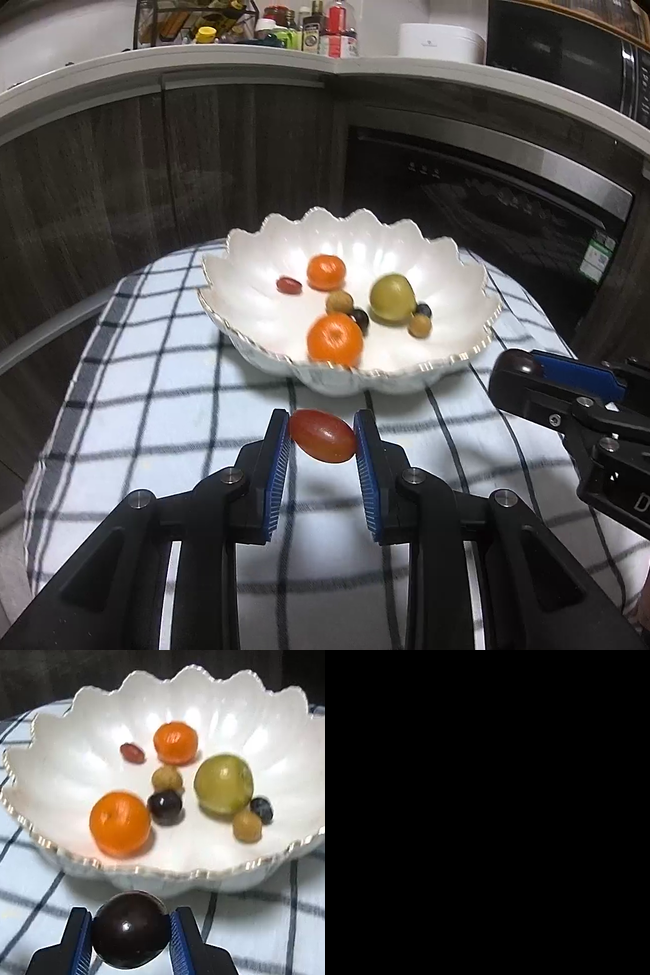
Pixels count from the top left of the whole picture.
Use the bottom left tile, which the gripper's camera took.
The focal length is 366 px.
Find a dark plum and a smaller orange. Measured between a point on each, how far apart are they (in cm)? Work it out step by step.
Dark plum: pixel (130, 937), depth ~ 11.0 cm
Smaller orange: pixel (175, 742), depth ~ 33.4 cm
Gap in the image plane ~ 11.7 cm
Depth gap = 33.4 - 11.0 = 22.4 cm
Total distance = sqrt(gap in the image plane**2 + depth gap**2) = sqrt(11.7**2 + 22.4**2) = 25.3 cm
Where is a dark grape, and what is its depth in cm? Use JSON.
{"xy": [165, 807], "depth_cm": 28.3}
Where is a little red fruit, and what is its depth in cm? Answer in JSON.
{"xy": [133, 752], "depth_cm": 35.7}
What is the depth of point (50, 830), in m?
0.273
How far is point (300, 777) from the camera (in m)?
0.290
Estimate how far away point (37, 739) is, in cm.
33.2
